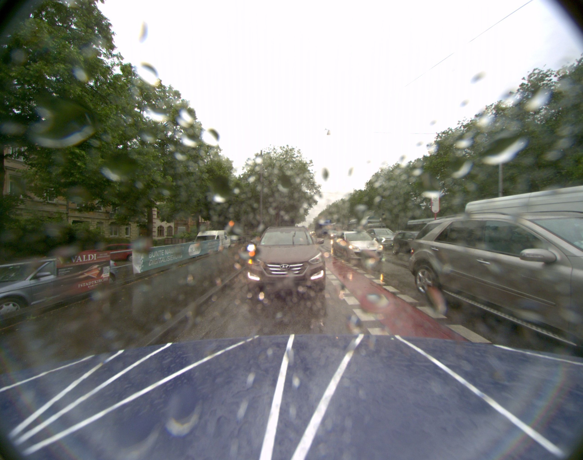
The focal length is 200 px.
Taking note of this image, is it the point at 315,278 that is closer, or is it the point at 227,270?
the point at 315,278

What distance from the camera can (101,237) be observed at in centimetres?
2062

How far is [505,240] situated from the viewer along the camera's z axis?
3.13 m

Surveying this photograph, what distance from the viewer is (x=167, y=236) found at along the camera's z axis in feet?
145

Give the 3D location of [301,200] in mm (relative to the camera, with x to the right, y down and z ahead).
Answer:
(1638, -6109, 38677)

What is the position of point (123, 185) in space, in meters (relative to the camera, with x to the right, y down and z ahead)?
(-8.57, -2.35, 10.36)

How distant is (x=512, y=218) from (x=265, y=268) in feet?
22.5

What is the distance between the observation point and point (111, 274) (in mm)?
5155

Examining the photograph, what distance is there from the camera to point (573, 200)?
4450 mm

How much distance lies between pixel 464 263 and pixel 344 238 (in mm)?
7764

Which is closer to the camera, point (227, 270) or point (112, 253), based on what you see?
point (227, 270)

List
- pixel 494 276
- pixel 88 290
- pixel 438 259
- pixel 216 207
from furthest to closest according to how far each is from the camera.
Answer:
pixel 216 207
pixel 88 290
pixel 438 259
pixel 494 276

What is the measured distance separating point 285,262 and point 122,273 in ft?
15.9

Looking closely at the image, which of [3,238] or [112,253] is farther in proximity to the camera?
[112,253]

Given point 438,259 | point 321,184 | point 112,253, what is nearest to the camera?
point 438,259

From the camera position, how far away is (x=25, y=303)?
496cm

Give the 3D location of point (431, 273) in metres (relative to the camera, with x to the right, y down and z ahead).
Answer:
(2.90, 0.87, 4.30)

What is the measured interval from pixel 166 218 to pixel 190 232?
1891cm

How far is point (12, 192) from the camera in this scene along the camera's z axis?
876cm

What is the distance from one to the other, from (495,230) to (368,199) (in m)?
63.3

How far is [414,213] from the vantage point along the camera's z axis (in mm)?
61017

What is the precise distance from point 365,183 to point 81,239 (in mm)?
76397

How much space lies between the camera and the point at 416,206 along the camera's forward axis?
53133mm
